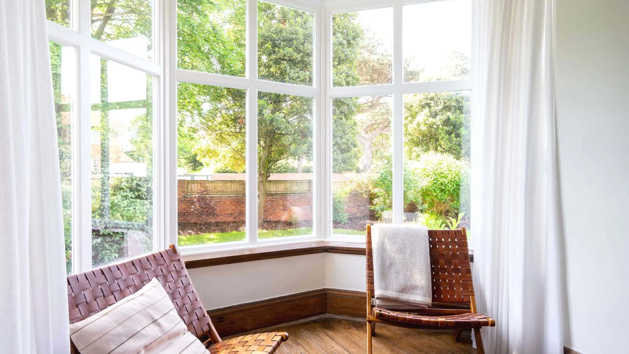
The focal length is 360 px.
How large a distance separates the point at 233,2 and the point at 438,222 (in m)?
2.48

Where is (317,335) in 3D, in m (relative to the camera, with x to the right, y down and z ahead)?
(0.02, 1.23, 2.83)

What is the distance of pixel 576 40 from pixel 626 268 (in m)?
1.24

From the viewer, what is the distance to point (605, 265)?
1887mm

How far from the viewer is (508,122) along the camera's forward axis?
7.89 feet

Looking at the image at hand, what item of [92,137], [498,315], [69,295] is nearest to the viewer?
[69,295]

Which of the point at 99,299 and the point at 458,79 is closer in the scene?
the point at 99,299

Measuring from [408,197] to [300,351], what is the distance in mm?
1500

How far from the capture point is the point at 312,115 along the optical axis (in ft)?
11.0

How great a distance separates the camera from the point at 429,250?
2662 millimetres

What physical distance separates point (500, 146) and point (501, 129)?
0.37 feet

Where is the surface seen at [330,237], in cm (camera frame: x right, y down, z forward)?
(15, 56, 338)

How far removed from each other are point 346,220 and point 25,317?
2.49 metres

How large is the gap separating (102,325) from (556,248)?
7.57 ft

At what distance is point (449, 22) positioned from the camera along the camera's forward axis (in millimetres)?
3039

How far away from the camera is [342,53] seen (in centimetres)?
332

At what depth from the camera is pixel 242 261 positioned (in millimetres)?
2867

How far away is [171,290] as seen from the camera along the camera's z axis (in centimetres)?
202

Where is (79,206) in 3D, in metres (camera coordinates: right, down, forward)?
(-1.24, 0.15, 1.92)

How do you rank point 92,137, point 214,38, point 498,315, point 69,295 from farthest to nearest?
point 214,38
point 498,315
point 92,137
point 69,295

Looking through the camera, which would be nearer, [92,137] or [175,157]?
[92,137]

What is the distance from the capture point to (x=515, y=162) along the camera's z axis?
233 centimetres

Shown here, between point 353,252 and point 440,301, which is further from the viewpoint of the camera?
point 353,252
